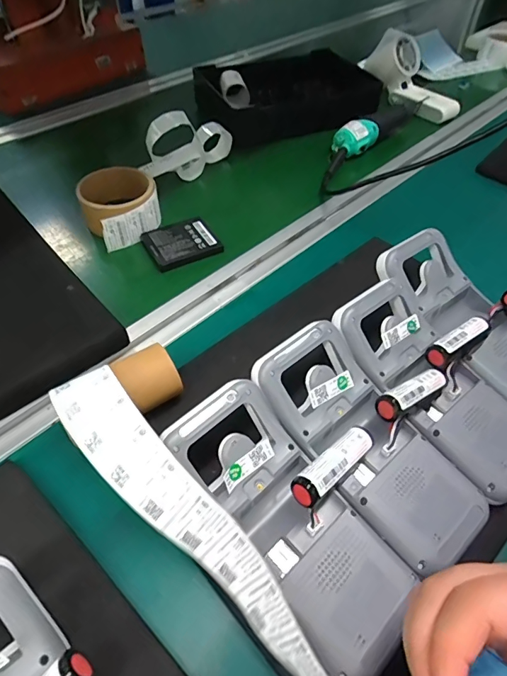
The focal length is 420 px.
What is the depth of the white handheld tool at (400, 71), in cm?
71.4
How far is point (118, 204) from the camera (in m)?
0.449
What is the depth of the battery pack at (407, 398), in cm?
29.6
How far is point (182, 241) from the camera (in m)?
0.457
